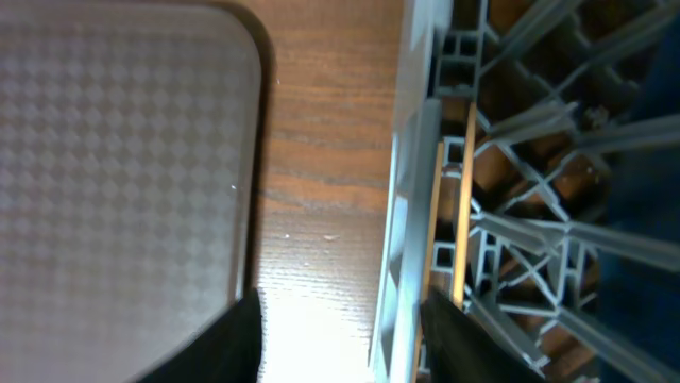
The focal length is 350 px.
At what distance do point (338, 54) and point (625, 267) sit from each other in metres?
0.21

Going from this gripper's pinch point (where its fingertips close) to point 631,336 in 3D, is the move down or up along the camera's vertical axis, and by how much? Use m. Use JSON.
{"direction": "down", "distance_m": 0.038}

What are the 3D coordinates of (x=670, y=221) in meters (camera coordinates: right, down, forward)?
(0.150, 0.014, 0.154)

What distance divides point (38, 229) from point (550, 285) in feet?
1.22

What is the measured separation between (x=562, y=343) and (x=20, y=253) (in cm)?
40.3

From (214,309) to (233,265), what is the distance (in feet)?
0.12

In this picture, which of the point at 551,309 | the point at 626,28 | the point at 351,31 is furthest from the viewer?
the point at 351,31

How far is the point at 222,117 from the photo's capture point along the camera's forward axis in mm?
248

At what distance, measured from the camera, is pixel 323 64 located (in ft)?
0.79

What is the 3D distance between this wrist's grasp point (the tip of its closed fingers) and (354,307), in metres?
0.16

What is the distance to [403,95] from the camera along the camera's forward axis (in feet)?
0.76

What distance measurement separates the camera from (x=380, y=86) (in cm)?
23.9

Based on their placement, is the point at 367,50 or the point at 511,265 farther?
the point at 367,50

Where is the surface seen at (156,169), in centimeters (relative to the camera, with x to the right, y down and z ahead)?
(-13.4, -1.5, 25.5)

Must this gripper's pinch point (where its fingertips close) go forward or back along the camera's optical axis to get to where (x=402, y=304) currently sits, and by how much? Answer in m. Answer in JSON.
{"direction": "forward", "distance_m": 0.046}

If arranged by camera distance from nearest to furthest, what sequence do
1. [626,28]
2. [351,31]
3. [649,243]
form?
1. [649,243]
2. [626,28]
3. [351,31]

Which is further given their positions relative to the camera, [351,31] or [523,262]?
[351,31]

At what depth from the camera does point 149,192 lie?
25.6cm

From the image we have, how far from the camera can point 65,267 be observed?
265 millimetres

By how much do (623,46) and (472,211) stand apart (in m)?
0.12

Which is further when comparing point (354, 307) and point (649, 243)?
point (354, 307)

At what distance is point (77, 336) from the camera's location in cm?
26.6

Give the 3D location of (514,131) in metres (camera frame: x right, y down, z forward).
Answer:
(0.094, -0.031, 0.180)

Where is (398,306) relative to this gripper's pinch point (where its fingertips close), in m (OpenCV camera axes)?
(0.026, 0.013, 0.047)

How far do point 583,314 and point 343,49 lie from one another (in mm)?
223

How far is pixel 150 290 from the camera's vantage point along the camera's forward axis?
0.849 feet

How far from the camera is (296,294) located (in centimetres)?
24.9
